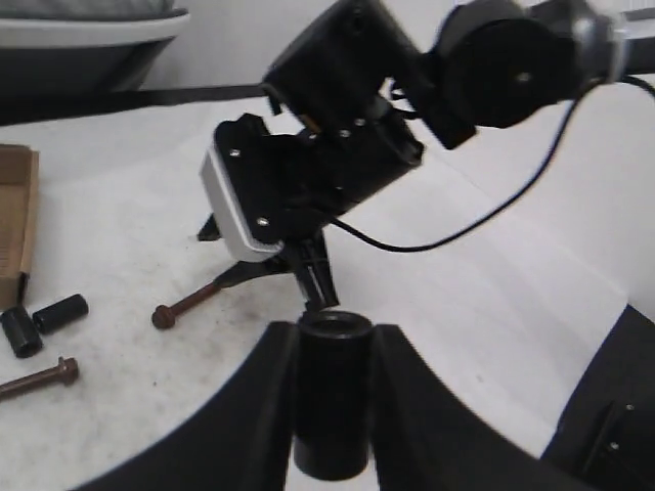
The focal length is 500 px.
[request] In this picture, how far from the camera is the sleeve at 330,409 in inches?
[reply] 4.2
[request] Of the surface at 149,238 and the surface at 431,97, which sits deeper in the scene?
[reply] surface at 149,238
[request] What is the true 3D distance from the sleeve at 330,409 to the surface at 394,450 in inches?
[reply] 0.9
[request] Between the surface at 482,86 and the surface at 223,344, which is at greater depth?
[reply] surface at 223,344
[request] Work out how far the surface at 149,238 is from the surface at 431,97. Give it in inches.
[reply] 11.0
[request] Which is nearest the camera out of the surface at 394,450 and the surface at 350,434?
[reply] surface at 394,450
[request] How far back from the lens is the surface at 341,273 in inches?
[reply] 19.7
